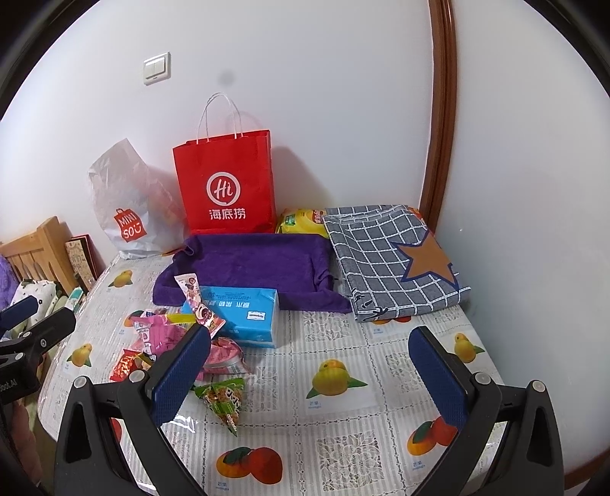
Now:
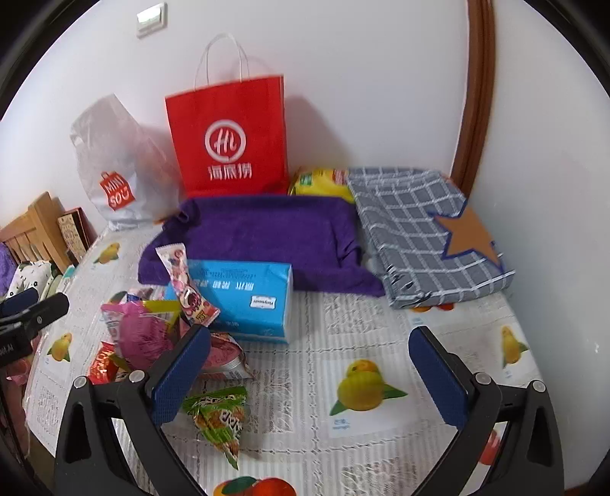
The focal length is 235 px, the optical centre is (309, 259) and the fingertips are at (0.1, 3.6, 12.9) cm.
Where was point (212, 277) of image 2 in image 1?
[218, 299]
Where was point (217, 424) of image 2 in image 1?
[223, 398]
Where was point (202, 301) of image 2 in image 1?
[212, 315]
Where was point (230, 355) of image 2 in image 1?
[231, 353]
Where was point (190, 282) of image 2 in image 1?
[202, 301]
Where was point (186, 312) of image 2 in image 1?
[200, 322]
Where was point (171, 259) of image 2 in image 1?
[187, 284]
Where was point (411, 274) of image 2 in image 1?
[371, 294]
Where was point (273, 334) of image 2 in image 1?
[264, 339]
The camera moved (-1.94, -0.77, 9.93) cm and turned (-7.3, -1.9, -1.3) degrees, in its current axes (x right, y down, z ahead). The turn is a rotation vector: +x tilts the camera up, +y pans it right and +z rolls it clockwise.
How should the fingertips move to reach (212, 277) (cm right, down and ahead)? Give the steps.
Match in image 1: (218, 299)
Lens distortion: too large to triangulate
Estimated depth: about 26.3 cm
Right of the camera: about -11.5 cm
Down from the camera: about 2.2 cm
Offset = (right, down, depth) - fingertips = (-11.5, 2.2, 26.3) - (0.1, 3.6, 12.9) = (-11.6, -1.4, 13.4) cm
Between the fingers? no
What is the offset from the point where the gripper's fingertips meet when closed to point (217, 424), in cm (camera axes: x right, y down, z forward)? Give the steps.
Match in image 1: (223, 398)
Lens distortion: too large to triangulate
Estimated depth: about 15.2 cm
Right of the camera: about -7.8 cm
Down from the camera: about 14.0 cm
Offset = (right, down, depth) - fingertips = (-7.8, 14.0, 15.2) - (0.1, 3.6, 12.9) = (-7.9, 10.4, 2.3) cm
Between the fingers? no
